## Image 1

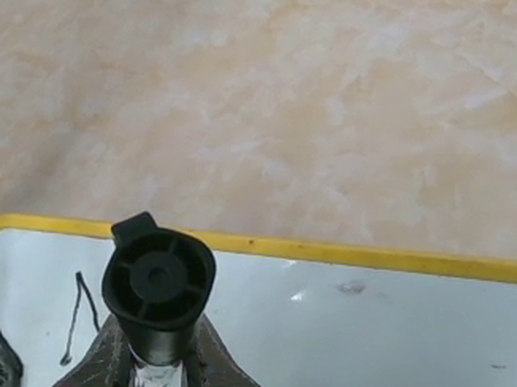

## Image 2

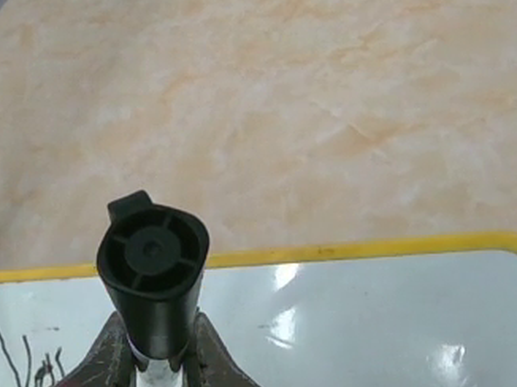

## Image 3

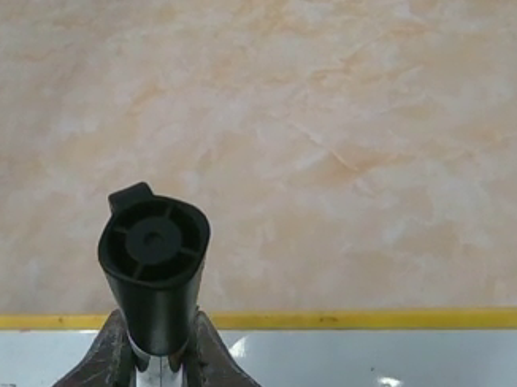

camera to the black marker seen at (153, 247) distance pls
0.075 metres
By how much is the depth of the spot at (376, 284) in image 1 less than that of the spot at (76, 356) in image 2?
0.083 metres
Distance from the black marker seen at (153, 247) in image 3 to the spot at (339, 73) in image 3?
0.422 metres
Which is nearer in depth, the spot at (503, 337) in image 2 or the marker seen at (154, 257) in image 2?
the marker seen at (154, 257) in image 2
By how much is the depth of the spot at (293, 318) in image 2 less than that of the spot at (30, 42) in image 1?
0.345 metres
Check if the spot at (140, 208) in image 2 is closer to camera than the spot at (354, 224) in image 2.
yes
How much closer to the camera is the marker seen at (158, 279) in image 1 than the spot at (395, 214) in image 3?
0.311 metres
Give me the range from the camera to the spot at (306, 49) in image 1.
0.463 metres
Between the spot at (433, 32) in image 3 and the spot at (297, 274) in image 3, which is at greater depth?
the spot at (433, 32) in image 3
